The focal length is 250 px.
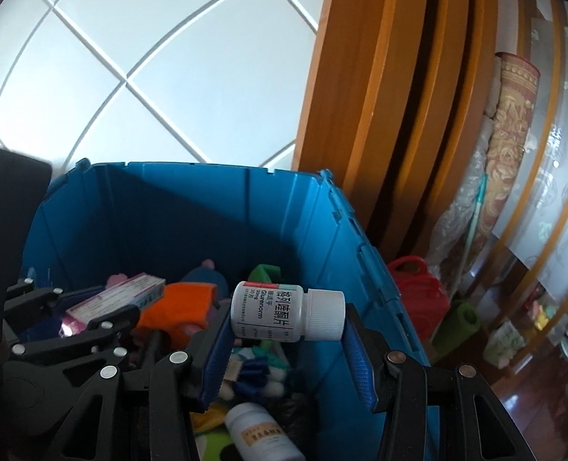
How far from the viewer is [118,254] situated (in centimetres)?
38.1

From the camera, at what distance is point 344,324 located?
0.103m

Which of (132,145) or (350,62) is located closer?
(350,62)

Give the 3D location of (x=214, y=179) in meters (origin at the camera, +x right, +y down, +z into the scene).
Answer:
(-0.101, -0.074, 0.347)

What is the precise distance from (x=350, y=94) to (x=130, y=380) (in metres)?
0.551

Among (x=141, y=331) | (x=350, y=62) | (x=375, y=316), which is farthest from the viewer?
(x=350, y=62)

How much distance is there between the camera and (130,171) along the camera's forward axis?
325mm

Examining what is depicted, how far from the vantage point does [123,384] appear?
0.059 meters

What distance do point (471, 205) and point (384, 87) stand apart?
0.510 m

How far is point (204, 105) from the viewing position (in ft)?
1.665

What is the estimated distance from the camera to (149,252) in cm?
38.9

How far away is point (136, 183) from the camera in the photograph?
334 millimetres

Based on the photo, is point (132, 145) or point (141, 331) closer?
point (141, 331)

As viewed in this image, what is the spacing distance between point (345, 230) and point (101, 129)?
62.0 centimetres

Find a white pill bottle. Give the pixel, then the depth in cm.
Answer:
[287,310], 10.2 cm

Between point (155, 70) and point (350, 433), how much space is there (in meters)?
0.693

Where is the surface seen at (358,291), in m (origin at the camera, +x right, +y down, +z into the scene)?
(0.059, 0.048, 0.187)

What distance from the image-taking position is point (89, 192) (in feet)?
0.993
